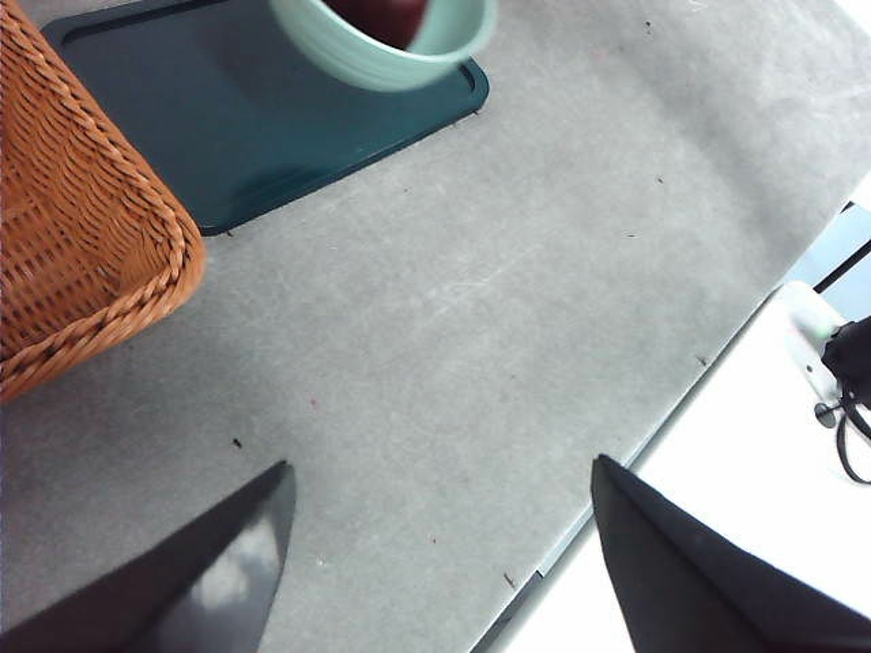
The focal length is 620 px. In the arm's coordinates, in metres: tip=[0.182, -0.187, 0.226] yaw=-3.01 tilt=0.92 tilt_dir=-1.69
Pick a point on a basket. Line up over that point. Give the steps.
Basket: pixel (104, 252)
Spot straight below the gripper: (315, 600)
Gap right in the picture ≈ -0.122 m
Gap up in the picture ≈ 0.150 m
Picture right, in the arm's axes = (cos(yaw), sin(yaw)) = (cos(-3.01), sin(-3.01)) = (-0.991, -0.131)
Picture up, in the arm's axes = (-sin(yaw), cos(yaw)) = (0.131, -0.991)
Move = gap right × picture right + gap up × picture up = -0.122 × (-0.991, -0.131) + 0.150 × (0.131, -0.991) = (0.141, -0.133) m
New position = tip + move = (0.182, -0.187) + (0.141, -0.133) = (0.323, -0.320) m
Distance to move = √(0.141² + (-0.133)²) = 0.194 m
Lined up already (within 0.02 m)? 0.194 ≥ 0.02, so no
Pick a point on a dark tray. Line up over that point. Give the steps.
Dark tray: pixel (242, 128)
Spot straight below the gripper: (315, 600)
Gap right in the picture ≈ -0.074 m
Gap up in the picture ≈ 0.263 m
Picture right, in the arm's axes = (cos(yaw), sin(yaw)) = (cos(-3.01), sin(-3.01)) = (-0.991, -0.131)
Picture up, in the arm's axes = (-sin(yaw), cos(yaw)) = (0.131, -0.991)
Move = gap right × picture right + gap up × picture up = -0.074 × (-0.991, -0.131) + 0.263 × (0.131, -0.991) = (0.108, -0.251) m
New position = tip + move = (0.182, -0.187) + (0.108, -0.251) = (0.290, -0.438) m
Distance to move = √(0.108² + (-0.251)²) = 0.273 m
Lined up already (within 0.02 m)? 0.273 ≥ 0.02, so no
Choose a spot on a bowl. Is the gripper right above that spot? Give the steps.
Bowl: pixel (455, 30)
Spot straight below the gripper: (315, 600)
Gap right in the picture ≈ 0.041 m
Gap up in the picture ≈ 0.307 m
Picture right, in the arm's axes = (cos(yaw), sin(yaw)) = (cos(-3.01), sin(-3.01)) = (-0.991, -0.131)
Picture up, in the arm's axes = (-sin(yaw), cos(yaw)) = (0.131, -0.991)
Move = gap right × picture right + gap up × picture up = 0.041 × (-0.991, -0.131) + 0.307 × (0.131, -0.991) = (0.000, -0.310) m
New position = tip + move = (0.182, -0.187) + (0.000, -0.310) = (0.182, -0.497) m
Distance to move = √(0.000² + (-0.310)²) = 0.310 m
Lined up (within 0.02 m)? 0.310 ≥ 0.02, so no
